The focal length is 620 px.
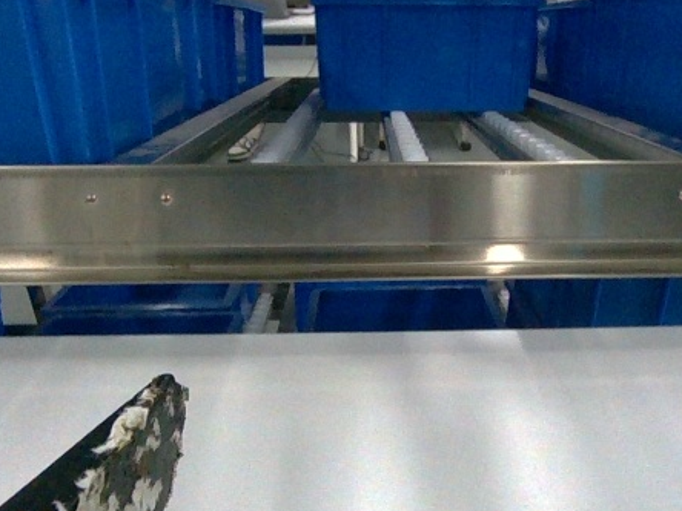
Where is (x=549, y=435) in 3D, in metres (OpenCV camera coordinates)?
(0.161, 0.140, 0.470)

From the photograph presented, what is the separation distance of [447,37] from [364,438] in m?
0.683

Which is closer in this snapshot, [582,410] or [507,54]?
[582,410]

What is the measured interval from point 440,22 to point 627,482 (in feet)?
2.387

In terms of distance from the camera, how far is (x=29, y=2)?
46.9cm

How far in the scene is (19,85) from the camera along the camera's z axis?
19.36 inches

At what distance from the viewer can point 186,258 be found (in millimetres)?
530

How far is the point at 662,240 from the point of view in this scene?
1.649 ft

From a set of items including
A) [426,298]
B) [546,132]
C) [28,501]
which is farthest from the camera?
[426,298]

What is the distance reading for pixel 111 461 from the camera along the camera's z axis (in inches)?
3.17

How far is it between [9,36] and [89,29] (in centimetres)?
5.6

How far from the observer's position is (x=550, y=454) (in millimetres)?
450

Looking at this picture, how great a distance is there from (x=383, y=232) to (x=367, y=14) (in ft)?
1.793

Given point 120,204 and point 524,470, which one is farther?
point 120,204

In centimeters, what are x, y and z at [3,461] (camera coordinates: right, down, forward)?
(-24.8, 15.3, 47.9)

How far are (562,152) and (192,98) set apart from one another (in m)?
0.459

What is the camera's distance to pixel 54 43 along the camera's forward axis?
481 mm

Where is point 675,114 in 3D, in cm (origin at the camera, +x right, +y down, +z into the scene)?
(37.1, -15.8, 66.3)

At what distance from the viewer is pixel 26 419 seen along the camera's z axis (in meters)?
0.517

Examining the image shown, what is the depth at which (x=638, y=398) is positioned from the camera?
501mm

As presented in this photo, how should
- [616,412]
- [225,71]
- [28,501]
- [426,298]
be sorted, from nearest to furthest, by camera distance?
[28,501] → [616,412] → [225,71] → [426,298]

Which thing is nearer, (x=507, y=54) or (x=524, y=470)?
(x=524, y=470)

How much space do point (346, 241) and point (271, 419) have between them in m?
0.155
